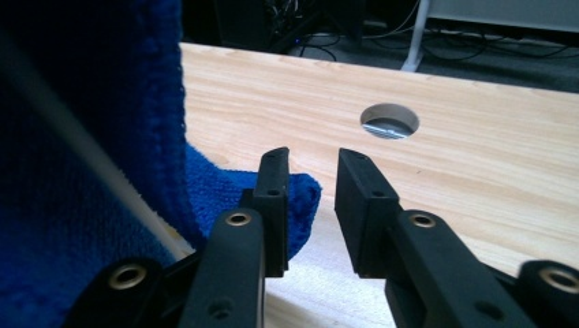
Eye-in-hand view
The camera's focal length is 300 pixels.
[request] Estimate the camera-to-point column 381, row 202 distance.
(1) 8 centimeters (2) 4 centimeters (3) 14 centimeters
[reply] (1)
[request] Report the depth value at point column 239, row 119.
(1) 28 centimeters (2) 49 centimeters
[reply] (1)
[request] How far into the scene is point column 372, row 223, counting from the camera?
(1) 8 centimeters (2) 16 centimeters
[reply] (1)
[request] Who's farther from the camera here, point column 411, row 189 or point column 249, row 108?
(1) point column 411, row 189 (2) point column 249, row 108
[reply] (2)
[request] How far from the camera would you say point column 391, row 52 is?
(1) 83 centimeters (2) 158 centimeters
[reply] (2)
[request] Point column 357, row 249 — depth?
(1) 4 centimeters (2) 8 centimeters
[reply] (2)
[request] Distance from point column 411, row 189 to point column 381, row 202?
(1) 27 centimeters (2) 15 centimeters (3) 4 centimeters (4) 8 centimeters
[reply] (2)
